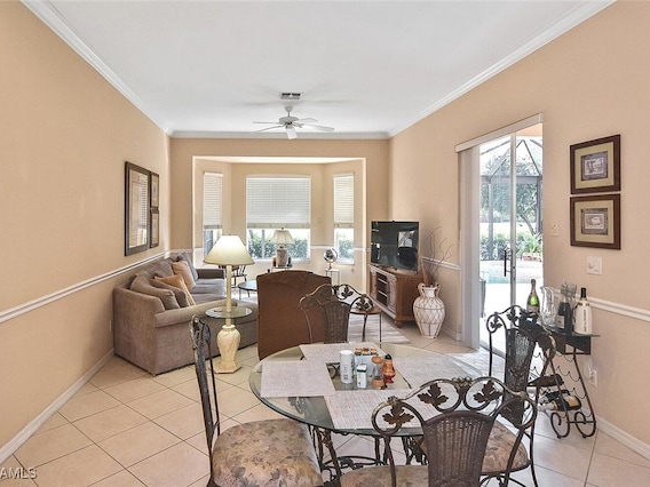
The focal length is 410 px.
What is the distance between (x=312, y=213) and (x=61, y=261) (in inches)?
219

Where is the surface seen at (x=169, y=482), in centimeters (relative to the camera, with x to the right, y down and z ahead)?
(-86, 132, 228)

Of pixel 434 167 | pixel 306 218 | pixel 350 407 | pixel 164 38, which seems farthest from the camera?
pixel 306 218

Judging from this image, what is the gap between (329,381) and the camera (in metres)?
1.95

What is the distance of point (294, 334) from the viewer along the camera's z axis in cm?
398

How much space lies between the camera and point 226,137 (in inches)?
277

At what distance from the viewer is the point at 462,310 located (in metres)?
4.86

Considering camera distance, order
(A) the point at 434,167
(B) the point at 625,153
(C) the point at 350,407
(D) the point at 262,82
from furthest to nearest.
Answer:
(A) the point at 434,167 → (D) the point at 262,82 → (B) the point at 625,153 → (C) the point at 350,407

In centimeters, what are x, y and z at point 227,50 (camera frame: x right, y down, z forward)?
(-87, -171, 367)

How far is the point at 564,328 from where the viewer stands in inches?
113

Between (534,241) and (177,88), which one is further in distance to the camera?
(177,88)

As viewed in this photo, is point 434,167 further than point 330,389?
Yes

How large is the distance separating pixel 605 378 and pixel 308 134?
556 cm

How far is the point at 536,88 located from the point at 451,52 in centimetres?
79

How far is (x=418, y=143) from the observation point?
600 centimetres

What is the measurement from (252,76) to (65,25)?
168 cm

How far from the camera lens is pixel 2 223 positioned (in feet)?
8.08

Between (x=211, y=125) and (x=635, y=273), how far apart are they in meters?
5.76

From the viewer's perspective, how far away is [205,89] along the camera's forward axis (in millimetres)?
4754

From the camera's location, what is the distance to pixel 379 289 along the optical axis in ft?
20.9

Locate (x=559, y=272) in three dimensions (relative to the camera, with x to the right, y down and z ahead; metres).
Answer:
(1.84, 0.23, 3.27)

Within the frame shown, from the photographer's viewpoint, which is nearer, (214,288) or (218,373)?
(218,373)

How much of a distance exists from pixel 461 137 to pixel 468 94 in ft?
1.54
